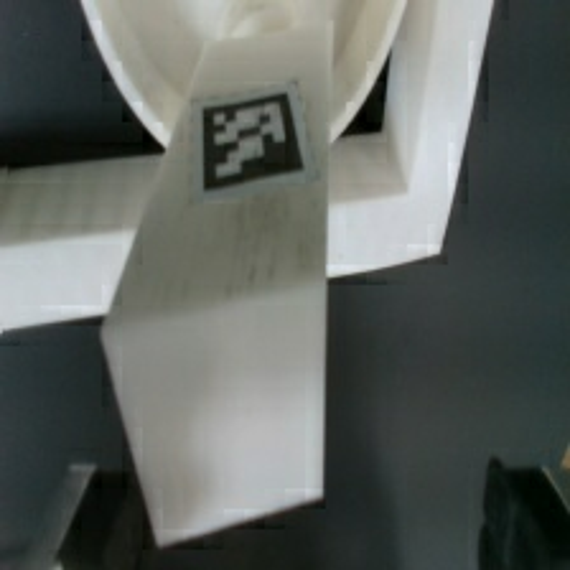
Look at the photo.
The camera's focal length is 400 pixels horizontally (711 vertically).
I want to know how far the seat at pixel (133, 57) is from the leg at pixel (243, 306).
8.0cm
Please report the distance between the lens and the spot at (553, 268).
Its depth is about 22.7cm.
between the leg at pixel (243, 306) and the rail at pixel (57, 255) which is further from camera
The rail, by depth.
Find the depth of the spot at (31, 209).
Maybe 14.2cm.
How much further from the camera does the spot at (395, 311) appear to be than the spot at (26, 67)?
The spot at (395, 311) is 7.6cm farther back.
